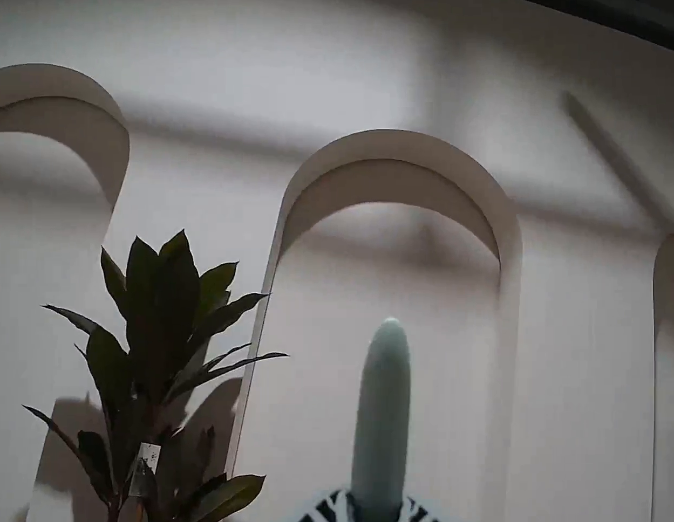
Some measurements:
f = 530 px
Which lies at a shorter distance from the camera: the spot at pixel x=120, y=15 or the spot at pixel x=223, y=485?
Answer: spot at pixel x=223, y=485
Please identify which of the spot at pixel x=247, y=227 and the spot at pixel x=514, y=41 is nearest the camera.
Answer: spot at pixel x=247, y=227
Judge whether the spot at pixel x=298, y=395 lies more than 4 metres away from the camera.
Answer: no
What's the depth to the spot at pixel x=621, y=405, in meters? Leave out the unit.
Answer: 1.53
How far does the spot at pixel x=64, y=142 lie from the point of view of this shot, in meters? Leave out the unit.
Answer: 1.93
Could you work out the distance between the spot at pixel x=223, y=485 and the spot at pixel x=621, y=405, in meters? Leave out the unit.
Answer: 1.24
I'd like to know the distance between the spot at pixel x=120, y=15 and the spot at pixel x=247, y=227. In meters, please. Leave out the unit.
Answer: 0.99
